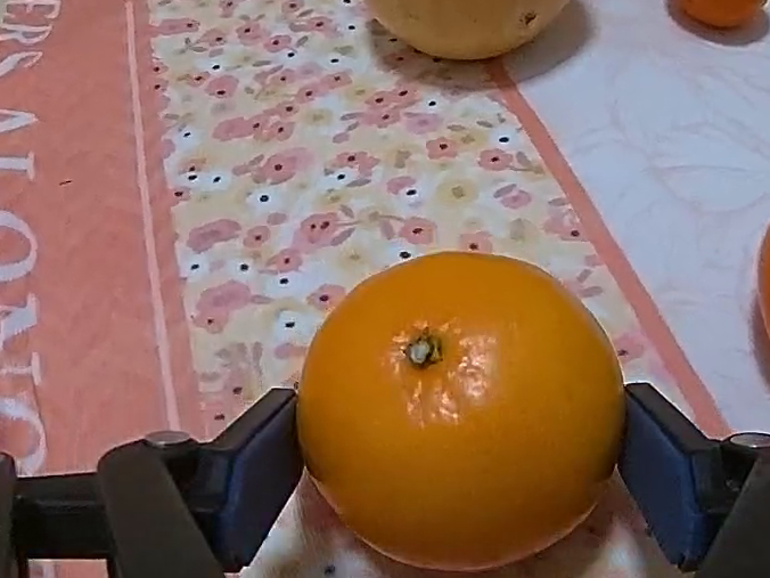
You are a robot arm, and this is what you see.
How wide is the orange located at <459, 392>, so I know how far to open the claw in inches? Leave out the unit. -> 2.1
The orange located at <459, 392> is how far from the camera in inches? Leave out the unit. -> 5.0
